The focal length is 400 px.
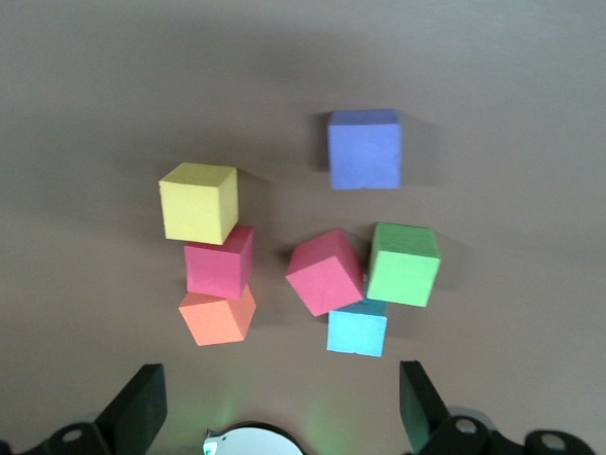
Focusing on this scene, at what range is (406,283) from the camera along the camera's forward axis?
391 millimetres

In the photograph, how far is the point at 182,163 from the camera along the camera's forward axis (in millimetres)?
430

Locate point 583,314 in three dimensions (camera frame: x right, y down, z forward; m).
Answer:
(0.318, 0.099, 0.443)

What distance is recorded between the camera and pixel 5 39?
0.40 meters

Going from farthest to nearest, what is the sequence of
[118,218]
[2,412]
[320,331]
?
[2,412], [320,331], [118,218]

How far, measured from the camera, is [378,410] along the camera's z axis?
1.862 feet

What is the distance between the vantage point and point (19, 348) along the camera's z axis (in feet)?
2.04

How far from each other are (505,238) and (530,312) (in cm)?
10.6

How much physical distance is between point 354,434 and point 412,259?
0.36 m

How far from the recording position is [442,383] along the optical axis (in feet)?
1.72

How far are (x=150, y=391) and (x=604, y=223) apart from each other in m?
0.44

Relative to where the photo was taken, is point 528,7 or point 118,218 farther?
point 118,218

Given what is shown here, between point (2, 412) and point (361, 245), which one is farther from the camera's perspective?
point (2, 412)

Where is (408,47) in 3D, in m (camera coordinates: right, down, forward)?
(0.093, -0.158, 0.345)

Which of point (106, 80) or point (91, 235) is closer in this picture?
point (106, 80)

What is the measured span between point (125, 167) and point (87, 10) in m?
0.15

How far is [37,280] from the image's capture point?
1.796ft

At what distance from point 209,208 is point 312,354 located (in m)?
0.26

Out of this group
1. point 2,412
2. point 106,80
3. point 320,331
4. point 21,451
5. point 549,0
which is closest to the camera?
point 549,0

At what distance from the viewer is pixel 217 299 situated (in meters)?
0.44

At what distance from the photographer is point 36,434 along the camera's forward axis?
73.5 centimetres

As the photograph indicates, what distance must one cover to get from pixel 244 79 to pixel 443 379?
0.44 meters

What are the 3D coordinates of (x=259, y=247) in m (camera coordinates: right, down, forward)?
(-0.050, 0.023, 0.468)
